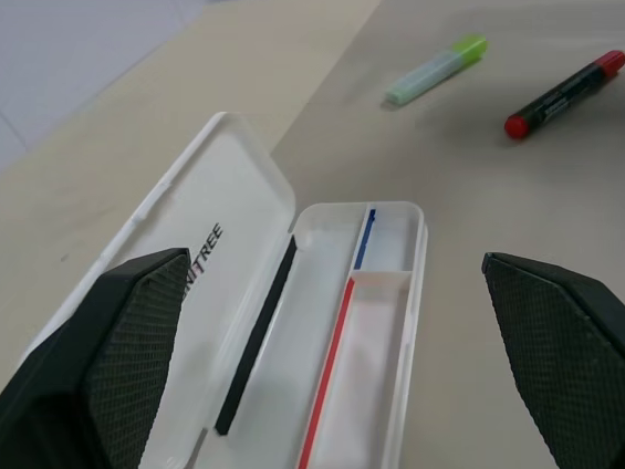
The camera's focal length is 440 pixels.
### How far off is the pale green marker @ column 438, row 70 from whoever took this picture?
Roughly 40.1 centimeters from the viewpoint.

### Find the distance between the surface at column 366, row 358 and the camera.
Close to 21.8 centimeters.

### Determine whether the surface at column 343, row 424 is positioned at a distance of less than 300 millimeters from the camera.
yep

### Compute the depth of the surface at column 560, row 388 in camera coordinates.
Roughly 7.4 centimeters from the viewpoint.

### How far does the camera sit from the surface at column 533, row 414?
Estimated at 8.1 centimeters.

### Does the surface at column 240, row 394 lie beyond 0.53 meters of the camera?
nope

